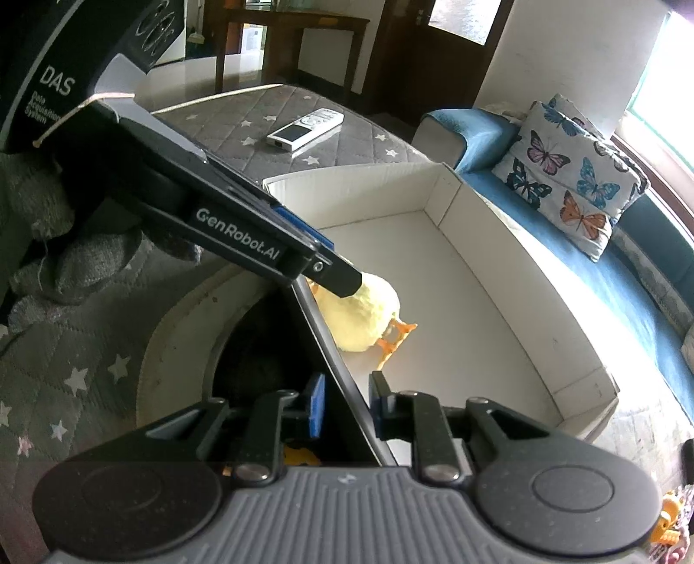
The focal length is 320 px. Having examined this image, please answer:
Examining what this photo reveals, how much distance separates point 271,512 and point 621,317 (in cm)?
135.3

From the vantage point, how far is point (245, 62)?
9.967 ft

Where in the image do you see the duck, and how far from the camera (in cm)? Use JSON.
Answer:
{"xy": [362, 315], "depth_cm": 20.0}

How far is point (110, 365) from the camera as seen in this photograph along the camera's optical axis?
0.193 meters

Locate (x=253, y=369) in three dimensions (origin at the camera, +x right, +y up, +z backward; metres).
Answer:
(-0.067, -0.050, -0.224)

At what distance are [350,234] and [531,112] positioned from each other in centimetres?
140.3

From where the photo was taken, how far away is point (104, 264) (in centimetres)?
9.7

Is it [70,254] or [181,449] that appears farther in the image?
[70,254]

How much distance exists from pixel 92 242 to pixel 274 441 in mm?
96

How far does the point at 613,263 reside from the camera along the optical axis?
3.624 ft

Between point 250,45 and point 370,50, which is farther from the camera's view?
point 250,45

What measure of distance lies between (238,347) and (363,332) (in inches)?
3.83

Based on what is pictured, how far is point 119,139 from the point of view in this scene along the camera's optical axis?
6.4 centimetres

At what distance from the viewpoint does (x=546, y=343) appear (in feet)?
0.790

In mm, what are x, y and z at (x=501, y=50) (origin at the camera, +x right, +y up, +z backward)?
(862, 1386, -1230)

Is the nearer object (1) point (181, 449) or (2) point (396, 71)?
(1) point (181, 449)

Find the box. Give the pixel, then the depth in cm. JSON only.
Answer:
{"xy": [456, 269], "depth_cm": 30.8}

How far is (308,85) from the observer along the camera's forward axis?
2387 millimetres

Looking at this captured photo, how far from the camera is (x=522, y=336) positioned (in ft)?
0.873
